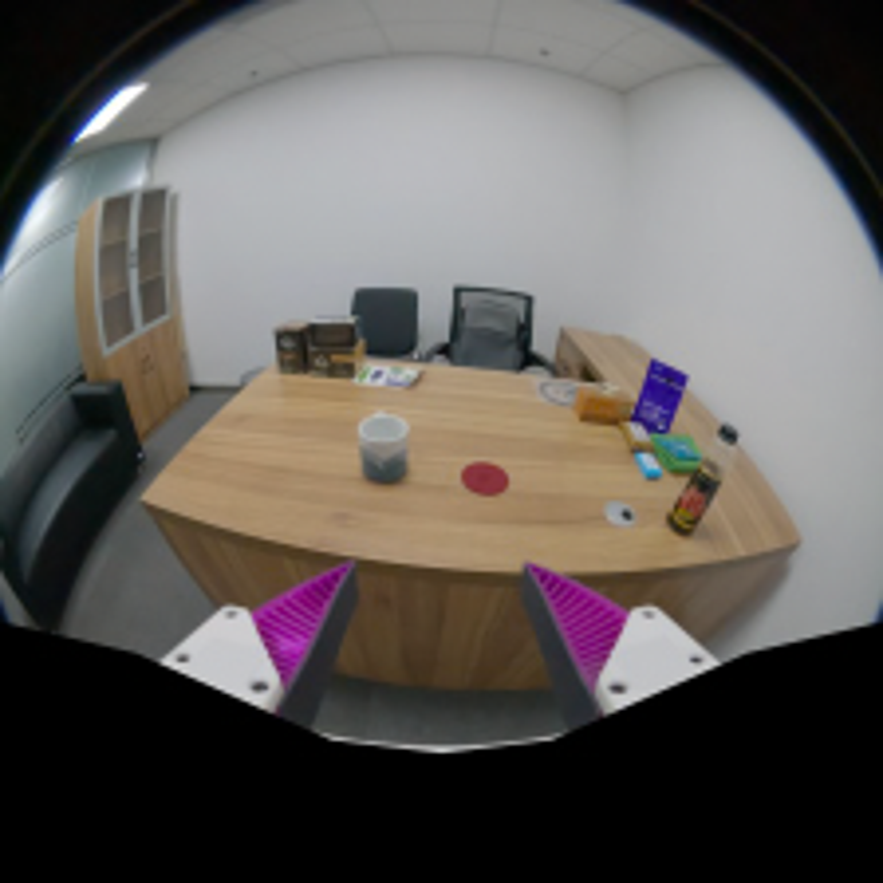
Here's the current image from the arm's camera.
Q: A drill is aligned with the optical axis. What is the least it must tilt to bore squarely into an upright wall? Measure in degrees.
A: 35
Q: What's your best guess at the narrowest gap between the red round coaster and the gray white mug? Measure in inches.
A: 4.1
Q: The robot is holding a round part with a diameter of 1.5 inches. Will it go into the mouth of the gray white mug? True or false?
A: True.
